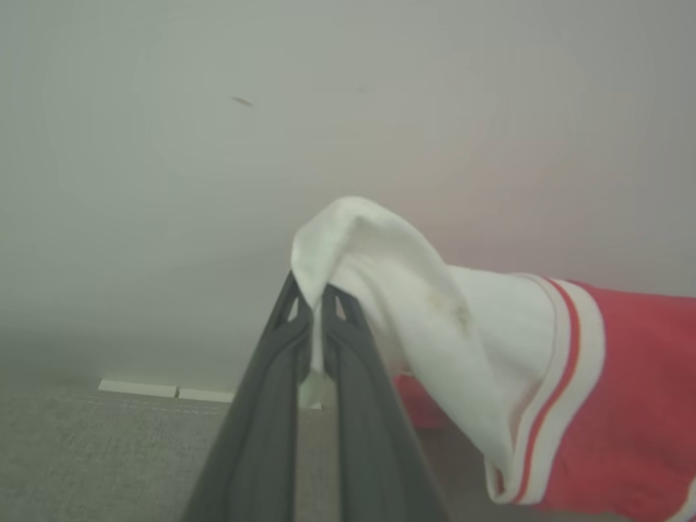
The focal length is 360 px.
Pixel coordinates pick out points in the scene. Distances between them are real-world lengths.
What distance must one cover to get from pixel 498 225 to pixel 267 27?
0.757ft

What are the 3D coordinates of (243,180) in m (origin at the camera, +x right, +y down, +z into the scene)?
(-0.084, -0.064, 0.276)

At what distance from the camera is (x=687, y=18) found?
217 mm

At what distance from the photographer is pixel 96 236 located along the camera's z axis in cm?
28.5

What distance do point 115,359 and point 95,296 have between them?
0.232 feet

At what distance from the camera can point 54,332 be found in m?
0.30

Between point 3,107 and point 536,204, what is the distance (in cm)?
41.9

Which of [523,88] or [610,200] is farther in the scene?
[610,200]

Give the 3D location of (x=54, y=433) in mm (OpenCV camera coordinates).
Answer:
(-158, 94, 179)

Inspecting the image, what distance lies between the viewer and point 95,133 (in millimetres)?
251

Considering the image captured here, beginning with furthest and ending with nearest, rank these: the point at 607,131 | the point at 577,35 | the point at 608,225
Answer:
the point at 608,225 → the point at 607,131 → the point at 577,35

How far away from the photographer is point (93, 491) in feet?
0.54

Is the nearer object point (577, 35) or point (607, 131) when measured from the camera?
point (577, 35)

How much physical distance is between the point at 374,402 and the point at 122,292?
1.029 feet

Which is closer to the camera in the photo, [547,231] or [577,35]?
[577,35]

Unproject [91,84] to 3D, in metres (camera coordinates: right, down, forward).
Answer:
(-0.181, -0.125, 0.231)

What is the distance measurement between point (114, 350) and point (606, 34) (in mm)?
461

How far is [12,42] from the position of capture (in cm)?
21.3

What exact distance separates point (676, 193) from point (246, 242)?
0.36 meters

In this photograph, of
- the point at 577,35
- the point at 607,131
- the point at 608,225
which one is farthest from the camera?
the point at 608,225

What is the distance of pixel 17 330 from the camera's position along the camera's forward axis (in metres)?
0.29

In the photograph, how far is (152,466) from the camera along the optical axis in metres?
0.18

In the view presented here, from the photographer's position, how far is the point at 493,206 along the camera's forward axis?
0.29 meters
